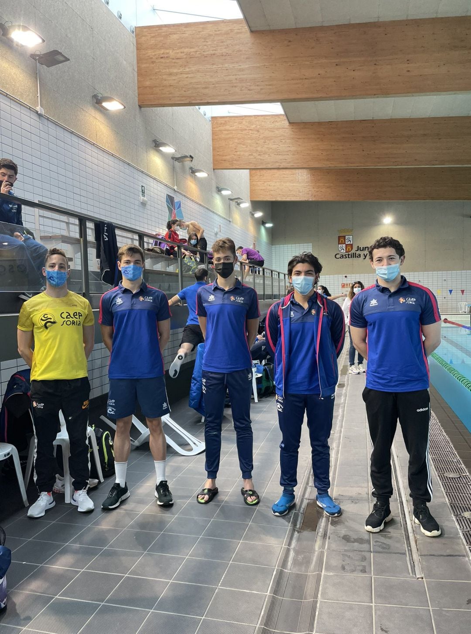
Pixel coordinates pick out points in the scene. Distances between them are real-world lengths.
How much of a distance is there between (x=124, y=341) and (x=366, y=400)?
1.66 metres

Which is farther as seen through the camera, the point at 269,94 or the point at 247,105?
the point at 247,105

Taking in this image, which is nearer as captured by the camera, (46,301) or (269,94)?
(46,301)

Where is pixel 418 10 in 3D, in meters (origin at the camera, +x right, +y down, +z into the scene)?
(2.81, -4.69, 7.12)

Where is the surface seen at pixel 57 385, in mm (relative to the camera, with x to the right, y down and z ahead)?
(-1194, 459, 3119)

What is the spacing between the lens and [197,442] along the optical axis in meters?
4.71

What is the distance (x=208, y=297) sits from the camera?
3.40 meters

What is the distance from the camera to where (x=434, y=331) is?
271cm

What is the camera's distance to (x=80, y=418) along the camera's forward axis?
3.24 metres

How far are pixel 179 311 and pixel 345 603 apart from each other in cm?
484

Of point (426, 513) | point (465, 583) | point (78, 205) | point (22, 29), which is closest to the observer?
point (465, 583)

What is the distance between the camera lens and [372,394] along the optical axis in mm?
2803

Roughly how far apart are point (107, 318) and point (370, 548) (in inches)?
87.2

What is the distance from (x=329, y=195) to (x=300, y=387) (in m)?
14.8

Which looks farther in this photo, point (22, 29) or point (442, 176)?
point (442, 176)

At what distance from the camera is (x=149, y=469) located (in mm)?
4082

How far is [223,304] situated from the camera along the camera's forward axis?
3330mm

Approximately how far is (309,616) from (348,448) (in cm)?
253

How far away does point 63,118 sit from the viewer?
6719mm

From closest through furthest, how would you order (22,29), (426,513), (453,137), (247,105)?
(426,513) → (22,29) → (453,137) → (247,105)

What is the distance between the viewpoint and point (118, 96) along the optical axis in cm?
840

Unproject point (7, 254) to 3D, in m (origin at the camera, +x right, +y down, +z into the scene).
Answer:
(-1.59, -0.44, 3.24)

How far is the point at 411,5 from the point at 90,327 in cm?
707
